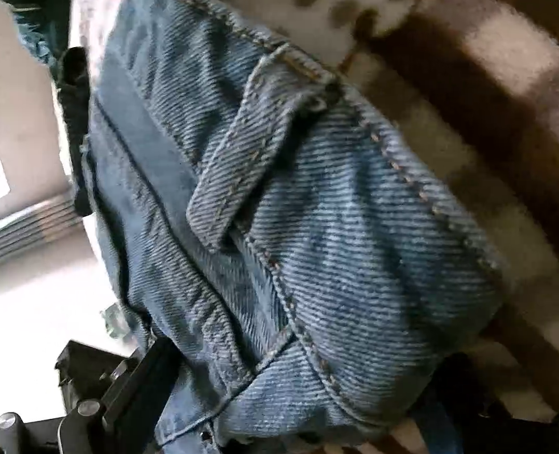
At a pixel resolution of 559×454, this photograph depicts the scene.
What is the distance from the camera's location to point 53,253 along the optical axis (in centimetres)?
207.6

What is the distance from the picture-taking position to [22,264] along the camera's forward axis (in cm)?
190.3

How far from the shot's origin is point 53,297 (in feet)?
6.23

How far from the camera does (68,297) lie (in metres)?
1.96

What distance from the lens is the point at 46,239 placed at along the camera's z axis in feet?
6.82

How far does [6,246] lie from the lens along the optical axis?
1.79m
